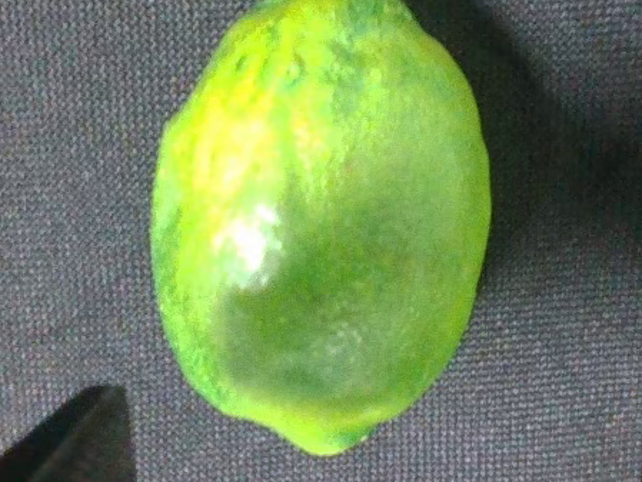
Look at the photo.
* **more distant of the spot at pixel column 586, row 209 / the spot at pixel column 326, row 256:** The spot at pixel column 586, row 209
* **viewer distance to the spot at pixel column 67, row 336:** 0.21 meters
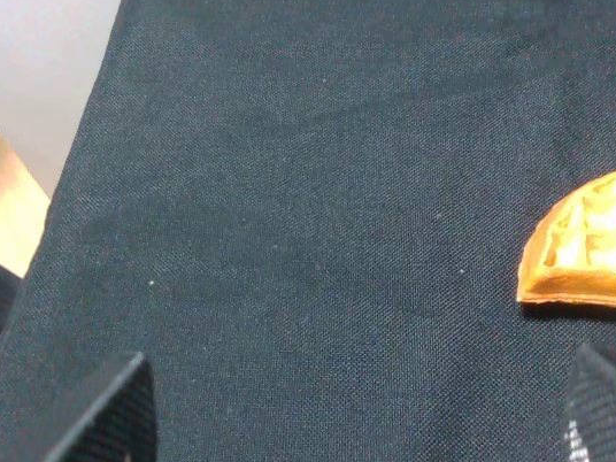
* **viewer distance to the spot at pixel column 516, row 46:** 0.47 meters
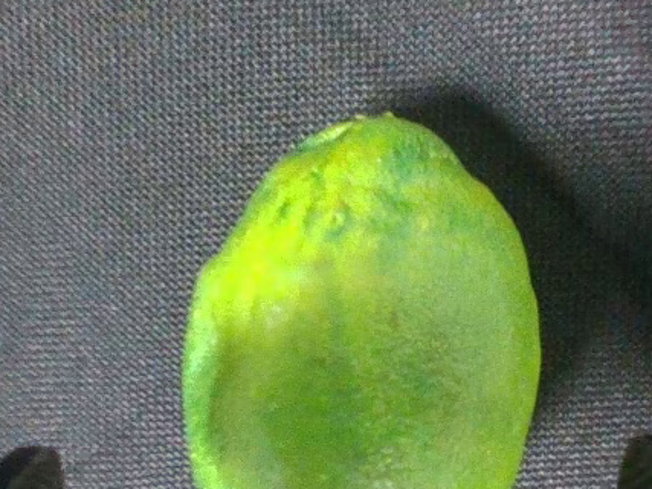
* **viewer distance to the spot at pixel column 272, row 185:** 0.16 meters
